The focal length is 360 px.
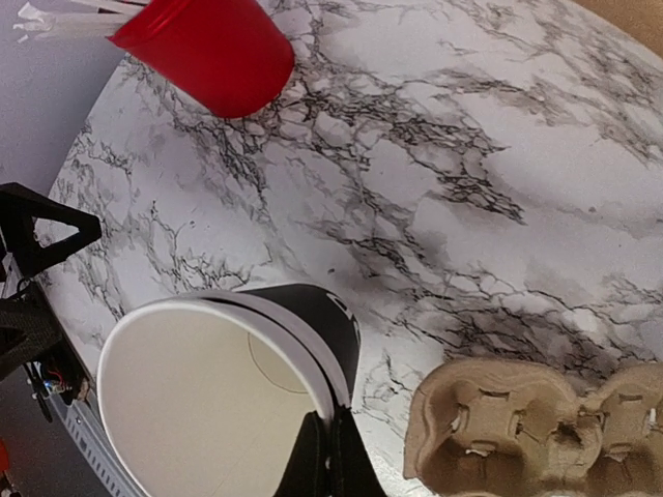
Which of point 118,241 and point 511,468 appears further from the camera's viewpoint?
point 118,241

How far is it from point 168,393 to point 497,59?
1.039 feet

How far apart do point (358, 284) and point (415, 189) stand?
80mm

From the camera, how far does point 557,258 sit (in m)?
0.21

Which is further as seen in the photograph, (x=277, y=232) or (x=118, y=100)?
(x=118, y=100)

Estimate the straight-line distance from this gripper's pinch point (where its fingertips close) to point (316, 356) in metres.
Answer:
0.02

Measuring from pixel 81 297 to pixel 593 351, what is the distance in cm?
52.2

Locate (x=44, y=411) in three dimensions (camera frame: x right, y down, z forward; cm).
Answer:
(-41.0, 24.4, 37.4)

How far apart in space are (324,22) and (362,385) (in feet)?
1.07

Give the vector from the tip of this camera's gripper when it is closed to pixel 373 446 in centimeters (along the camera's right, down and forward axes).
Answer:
(3.6, 9.7, 14.1)

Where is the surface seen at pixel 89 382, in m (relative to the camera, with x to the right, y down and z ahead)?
(-0.287, 0.168, 0.353)

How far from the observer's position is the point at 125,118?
0.39 m

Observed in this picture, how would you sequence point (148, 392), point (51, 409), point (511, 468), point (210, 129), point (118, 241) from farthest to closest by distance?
point (51, 409), point (118, 241), point (210, 129), point (511, 468), point (148, 392)

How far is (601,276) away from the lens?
0.644 ft

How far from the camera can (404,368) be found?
237mm

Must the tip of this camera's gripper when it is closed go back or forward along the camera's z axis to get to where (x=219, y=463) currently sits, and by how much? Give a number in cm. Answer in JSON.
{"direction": "forward", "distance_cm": 3.0}

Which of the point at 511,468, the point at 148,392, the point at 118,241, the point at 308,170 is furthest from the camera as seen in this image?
the point at 118,241

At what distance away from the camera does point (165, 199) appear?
0.34 m

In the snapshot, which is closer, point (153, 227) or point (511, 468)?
point (511, 468)

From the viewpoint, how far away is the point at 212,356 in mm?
147

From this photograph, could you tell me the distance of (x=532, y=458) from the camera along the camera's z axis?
0.18 metres

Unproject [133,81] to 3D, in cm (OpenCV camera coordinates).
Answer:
(-25.6, -22.2, 40.1)

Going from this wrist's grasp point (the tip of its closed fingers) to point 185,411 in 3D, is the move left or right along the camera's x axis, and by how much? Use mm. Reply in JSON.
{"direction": "left", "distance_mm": 58}

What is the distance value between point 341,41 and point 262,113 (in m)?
0.10

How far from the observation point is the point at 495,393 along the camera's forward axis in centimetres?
20.7

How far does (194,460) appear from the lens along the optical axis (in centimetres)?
11.9

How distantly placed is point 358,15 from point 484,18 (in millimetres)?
118
